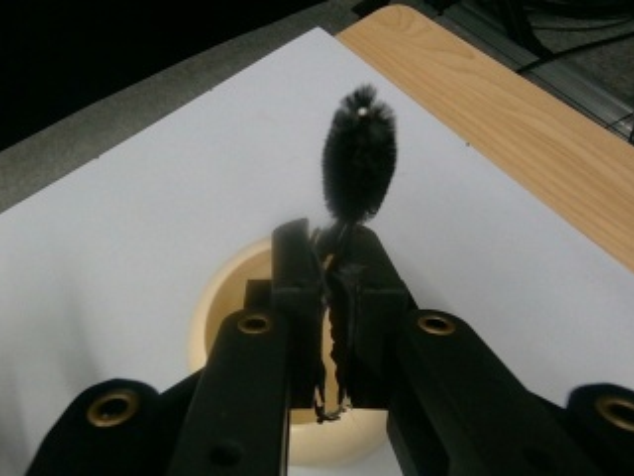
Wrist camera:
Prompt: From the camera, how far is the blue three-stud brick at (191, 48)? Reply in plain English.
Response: The camera can't see the blue three-stud brick from here.

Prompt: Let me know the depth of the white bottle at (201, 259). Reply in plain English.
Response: No white bottle in view, so I can't say.

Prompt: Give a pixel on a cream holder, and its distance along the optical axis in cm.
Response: (224, 302), 20.1 cm

